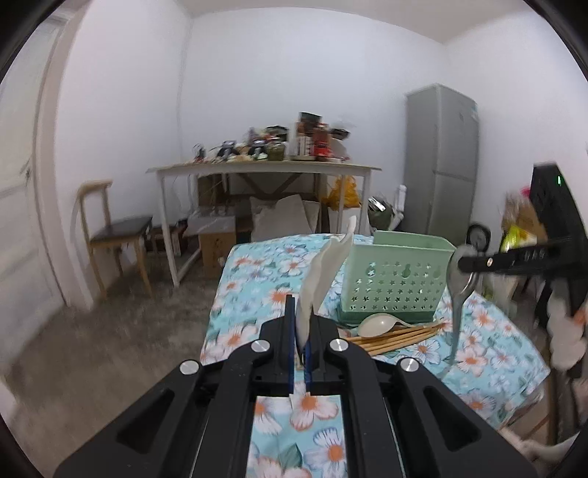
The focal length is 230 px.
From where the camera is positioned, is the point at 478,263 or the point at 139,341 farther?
the point at 139,341

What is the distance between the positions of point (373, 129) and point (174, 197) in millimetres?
2109

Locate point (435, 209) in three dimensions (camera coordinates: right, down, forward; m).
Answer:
(1.302, -0.348, 1.776)

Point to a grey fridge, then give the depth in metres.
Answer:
(441,158), 1.597 metres

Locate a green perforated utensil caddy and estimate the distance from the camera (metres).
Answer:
[393,283], 0.319 metres

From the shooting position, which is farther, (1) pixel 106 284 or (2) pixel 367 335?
(1) pixel 106 284

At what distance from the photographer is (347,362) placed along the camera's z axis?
6.9 centimetres

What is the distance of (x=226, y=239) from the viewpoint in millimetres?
1314

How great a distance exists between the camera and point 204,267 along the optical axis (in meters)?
1.355

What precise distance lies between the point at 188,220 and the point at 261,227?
18.46 inches

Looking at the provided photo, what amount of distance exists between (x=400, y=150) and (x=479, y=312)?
230.5cm

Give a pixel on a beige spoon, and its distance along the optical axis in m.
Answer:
[379,325], 0.294 m

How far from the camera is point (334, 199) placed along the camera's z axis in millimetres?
1934

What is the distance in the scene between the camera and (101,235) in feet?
3.015

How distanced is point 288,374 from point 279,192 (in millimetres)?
1989

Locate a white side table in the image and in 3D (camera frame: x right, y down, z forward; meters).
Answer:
[264, 165], at (-0.142, -0.385, 1.012)

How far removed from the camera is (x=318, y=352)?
7.8cm

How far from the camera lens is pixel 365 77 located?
6.017ft

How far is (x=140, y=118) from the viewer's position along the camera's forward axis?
1.318 meters

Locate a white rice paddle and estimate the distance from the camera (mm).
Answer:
(323,272), 120 mm

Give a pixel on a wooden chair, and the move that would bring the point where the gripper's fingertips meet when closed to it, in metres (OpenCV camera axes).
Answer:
(117, 228), offset (-1.039, -0.146, 0.895)

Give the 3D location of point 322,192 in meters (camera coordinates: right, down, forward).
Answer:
(0.254, -0.497, 2.010)

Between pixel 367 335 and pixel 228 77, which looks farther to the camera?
pixel 228 77
